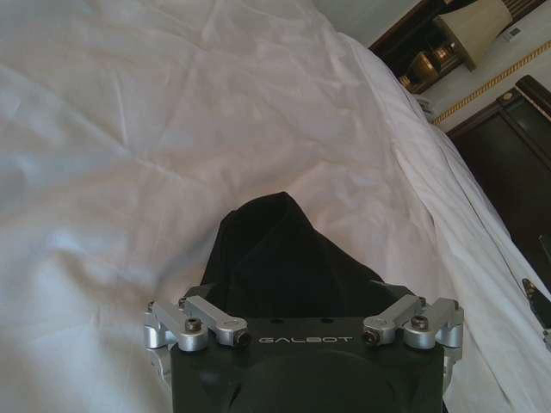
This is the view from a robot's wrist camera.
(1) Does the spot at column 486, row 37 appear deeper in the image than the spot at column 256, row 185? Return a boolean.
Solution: true
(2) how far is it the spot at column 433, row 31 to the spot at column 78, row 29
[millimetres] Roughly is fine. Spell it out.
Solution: three thousand six hundred ninety-two millimetres
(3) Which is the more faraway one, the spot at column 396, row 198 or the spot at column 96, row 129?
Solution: the spot at column 396, row 198
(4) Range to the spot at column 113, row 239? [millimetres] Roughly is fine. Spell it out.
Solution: two hundred ten millimetres
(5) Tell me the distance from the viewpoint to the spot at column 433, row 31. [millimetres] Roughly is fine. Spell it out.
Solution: three thousand one hundred eighty-five millimetres
